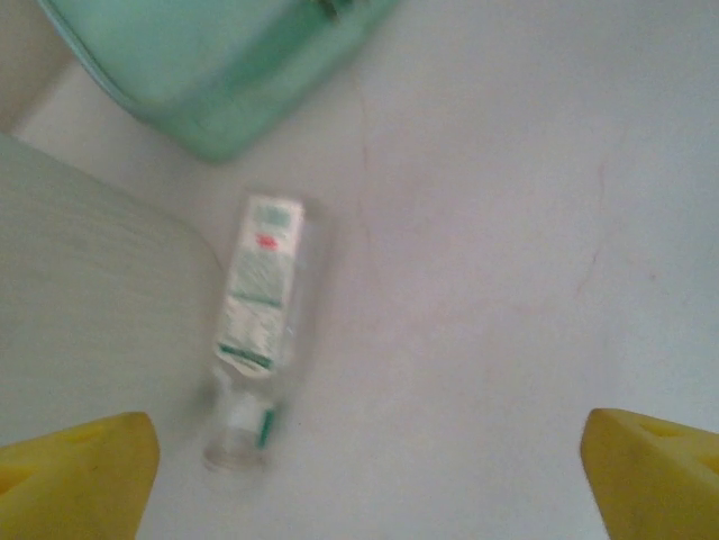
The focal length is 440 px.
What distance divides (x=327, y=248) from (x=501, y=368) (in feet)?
0.494

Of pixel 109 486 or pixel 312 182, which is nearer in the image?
pixel 109 486

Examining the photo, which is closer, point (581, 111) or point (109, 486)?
point (109, 486)

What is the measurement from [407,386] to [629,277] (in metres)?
0.160

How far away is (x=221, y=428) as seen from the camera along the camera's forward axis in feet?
0.972

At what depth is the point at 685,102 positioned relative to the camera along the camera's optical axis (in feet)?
0.926

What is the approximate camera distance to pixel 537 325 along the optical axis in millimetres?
287

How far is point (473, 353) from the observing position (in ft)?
0.971

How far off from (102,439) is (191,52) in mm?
279

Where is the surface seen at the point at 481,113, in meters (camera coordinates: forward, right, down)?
(0.319, 0.088, -0.113)

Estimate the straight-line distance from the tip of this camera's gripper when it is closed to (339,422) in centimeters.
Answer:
23.4

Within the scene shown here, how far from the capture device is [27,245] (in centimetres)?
18.5

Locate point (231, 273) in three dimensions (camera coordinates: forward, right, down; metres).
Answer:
(0.288, -0.084, 0.003)

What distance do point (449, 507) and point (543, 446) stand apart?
7.3cm

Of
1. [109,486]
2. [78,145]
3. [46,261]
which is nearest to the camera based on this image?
[109,486]

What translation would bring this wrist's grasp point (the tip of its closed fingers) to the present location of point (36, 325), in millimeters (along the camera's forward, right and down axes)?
(84, -133, -12)

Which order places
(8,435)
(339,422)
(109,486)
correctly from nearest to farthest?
(109,486), (8,435), (339,422)

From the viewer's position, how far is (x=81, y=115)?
0.431m

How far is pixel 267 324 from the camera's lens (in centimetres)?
27.9

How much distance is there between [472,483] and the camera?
285mm

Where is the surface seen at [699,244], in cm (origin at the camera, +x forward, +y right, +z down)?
(26.8, 20.8, -1.5)

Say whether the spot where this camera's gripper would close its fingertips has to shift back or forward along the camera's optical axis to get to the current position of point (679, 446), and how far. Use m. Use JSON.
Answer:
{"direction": "back", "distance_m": 0.022}

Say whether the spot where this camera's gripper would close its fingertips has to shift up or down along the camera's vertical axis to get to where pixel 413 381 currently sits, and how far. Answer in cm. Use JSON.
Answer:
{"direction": "down", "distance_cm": 4.3}

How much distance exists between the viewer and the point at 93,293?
0.700ft

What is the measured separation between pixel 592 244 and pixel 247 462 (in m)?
0.268

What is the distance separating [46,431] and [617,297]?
12.36 inches

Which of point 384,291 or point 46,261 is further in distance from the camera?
point 384,291
